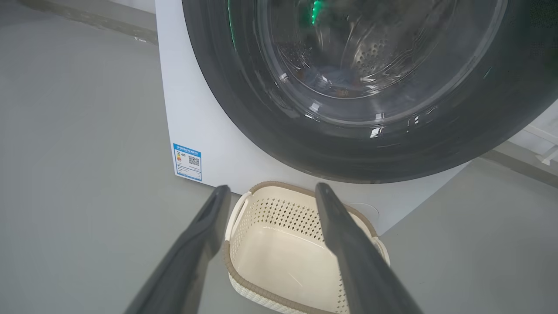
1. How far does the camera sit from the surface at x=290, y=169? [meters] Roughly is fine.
0.46 m
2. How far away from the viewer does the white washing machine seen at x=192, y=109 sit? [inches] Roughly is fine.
16 in
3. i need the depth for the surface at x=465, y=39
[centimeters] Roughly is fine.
26 cm
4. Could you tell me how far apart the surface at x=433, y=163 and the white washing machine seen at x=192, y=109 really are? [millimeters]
427 mm
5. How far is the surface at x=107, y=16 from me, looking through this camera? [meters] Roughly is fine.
0.97 m
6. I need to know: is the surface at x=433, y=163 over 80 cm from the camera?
No
